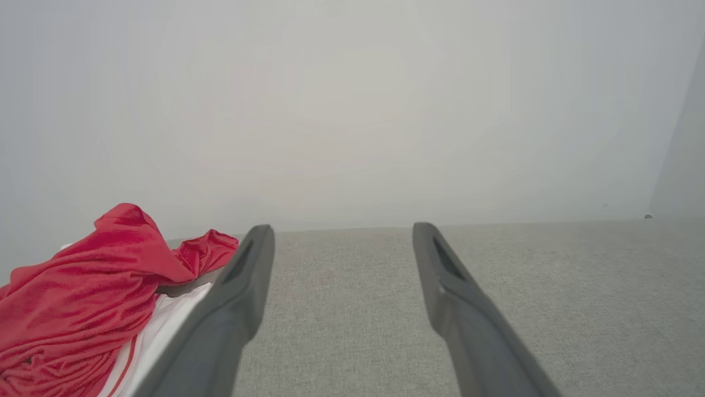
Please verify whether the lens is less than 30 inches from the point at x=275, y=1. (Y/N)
Y.
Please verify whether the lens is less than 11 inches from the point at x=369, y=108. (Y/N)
N.
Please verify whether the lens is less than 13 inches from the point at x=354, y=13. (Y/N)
N.
